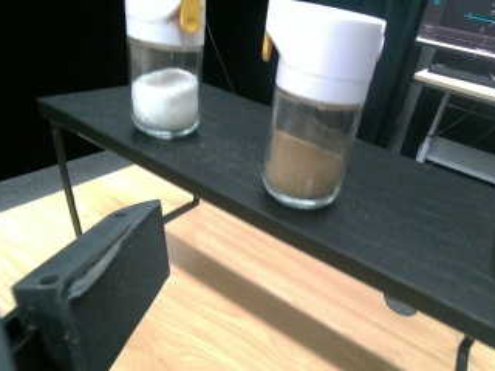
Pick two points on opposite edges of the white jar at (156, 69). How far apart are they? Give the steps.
True span ≈ 5.2 cm
Opposite edges: (130, 69), (200, 69)
Apparent span = 200 - 130 = 70 px
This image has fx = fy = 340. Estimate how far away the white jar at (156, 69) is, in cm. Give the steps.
Distance = focal length · true span / apparent span = 340 · 5.2 / 70 = 25.3 cm
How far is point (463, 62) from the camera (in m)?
1.694
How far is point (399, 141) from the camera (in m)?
2.460
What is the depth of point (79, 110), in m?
0.285
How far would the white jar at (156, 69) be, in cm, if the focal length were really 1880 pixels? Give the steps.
Distance = focal length · true span / apparent span = 1880 · 5.2 / 70 = 139.7 cm
